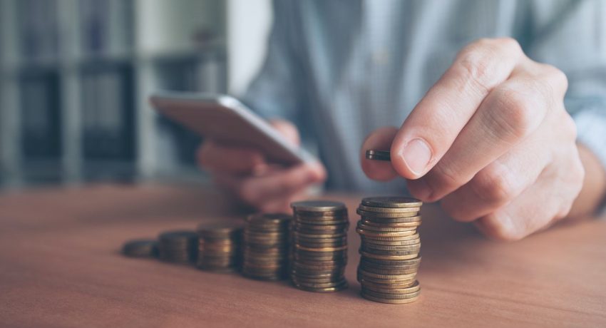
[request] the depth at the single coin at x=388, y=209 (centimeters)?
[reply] 30.2
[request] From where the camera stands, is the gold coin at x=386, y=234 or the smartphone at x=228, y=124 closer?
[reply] gold coin
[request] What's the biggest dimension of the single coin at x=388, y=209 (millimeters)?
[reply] 25
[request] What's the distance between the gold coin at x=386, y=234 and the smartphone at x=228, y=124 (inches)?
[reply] 7.2
